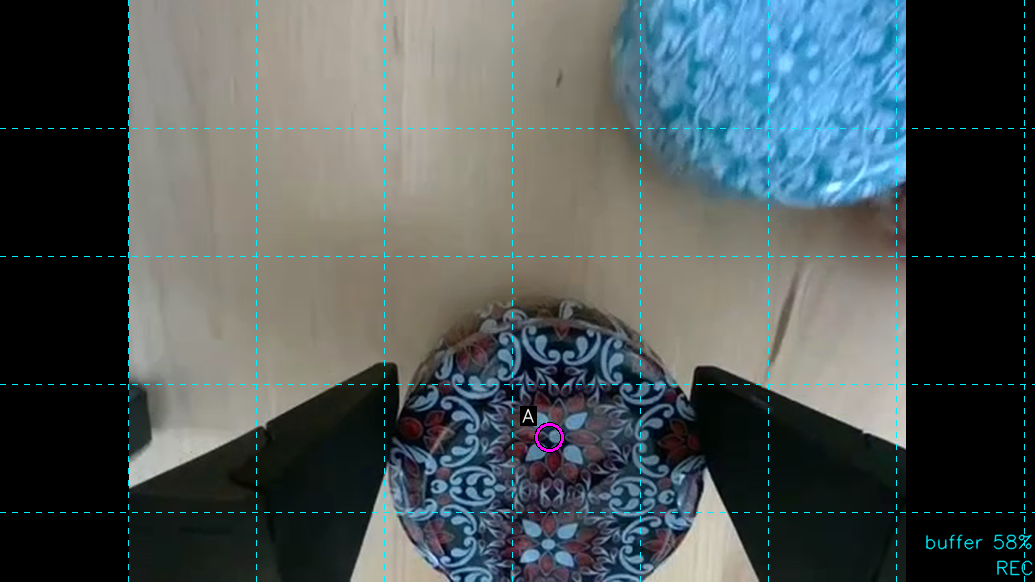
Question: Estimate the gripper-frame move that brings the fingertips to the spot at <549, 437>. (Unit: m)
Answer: right by 0.000 m, down by 0.002 m, back by 0.014 m

